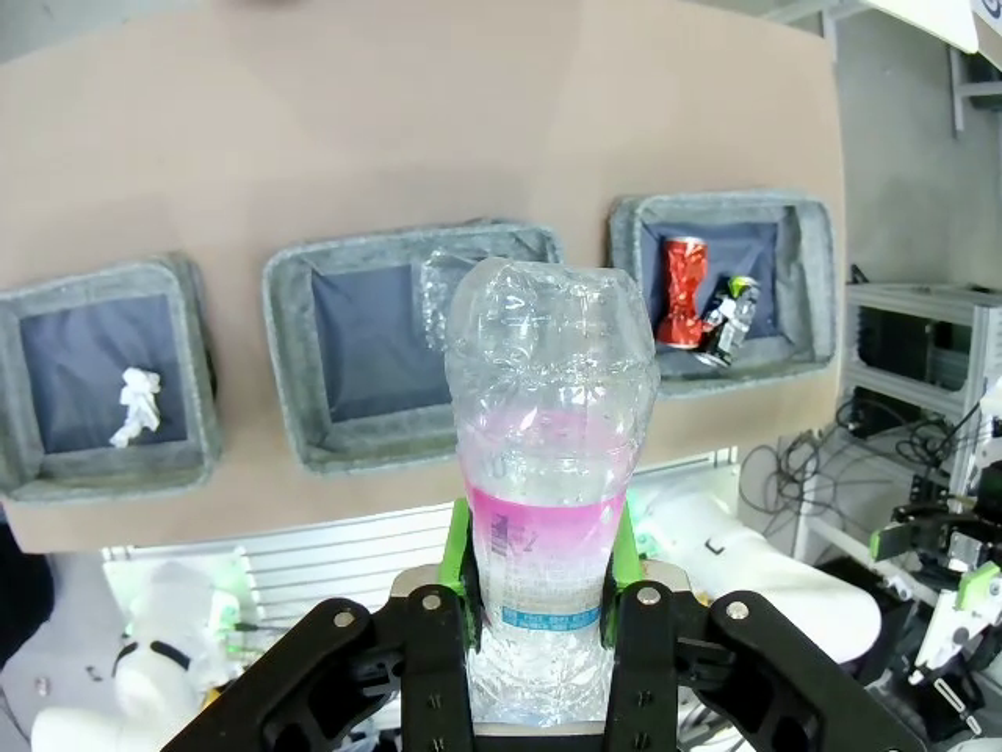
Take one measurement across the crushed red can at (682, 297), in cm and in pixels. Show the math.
Physical span ≈ 12.6 cm
Edges: (679, 346), (687, 237)
Apparent span = √((687 - 679)² + (346 - 237)²) = 109 px
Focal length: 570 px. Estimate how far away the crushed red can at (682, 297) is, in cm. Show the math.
Distance from the camera = focal length · physical span / apparent span = 570 · 12.6 / 109 = 65.9 cm
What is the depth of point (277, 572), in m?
0.772
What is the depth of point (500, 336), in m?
0.103
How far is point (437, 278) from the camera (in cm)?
58.5
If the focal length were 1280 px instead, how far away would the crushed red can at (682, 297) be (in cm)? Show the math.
Distance from the camera = focal length · physical span / apparent span = 1280 · 12.6 / 109 = 148.0 cm
